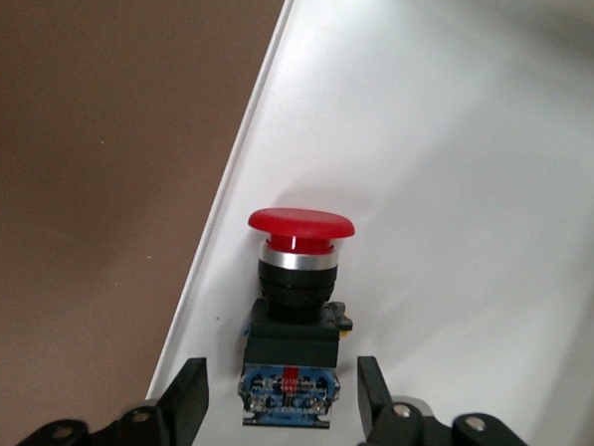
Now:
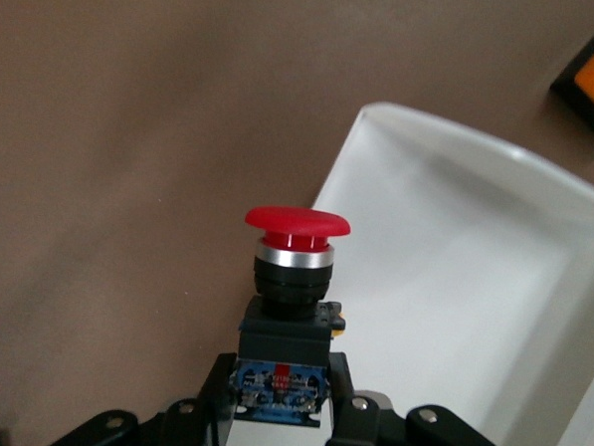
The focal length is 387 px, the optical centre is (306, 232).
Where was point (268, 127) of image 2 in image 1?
[230, 44]
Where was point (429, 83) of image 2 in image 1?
out of view
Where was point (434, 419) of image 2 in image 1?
on the gripper
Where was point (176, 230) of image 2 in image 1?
[129, 183]
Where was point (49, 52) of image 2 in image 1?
out of view
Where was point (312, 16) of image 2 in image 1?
out of view
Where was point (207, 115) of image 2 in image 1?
[153, 34]
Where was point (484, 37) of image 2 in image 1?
out of view
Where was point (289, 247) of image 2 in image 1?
moved
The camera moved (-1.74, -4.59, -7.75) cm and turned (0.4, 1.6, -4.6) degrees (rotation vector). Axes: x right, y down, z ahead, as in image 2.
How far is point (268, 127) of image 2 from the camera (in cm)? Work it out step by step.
Same point in image 1: (230, 44)
Lens distortion: small
Without the rotation = (230, 44) rotated by (-0.4, -1.6, 4.6) degrees = (234, 40)
Disparity in y = 40 - 127 = -87 px
Pixels from centre = 40 - 232 = -192 px
Depth = (focal length * move down - pixels from centre * move ahead) / disparity = (387 * (-4.59) - (-192) * (-7.75)) / (-87) = (-1776.33 - 1488) / (-87) = -3264.33 / (-87) = 37.5 cm
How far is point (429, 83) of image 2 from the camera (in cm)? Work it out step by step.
Same point in image 1: out of view, so can't triangulate
Depth by eye: about 37.2 cm
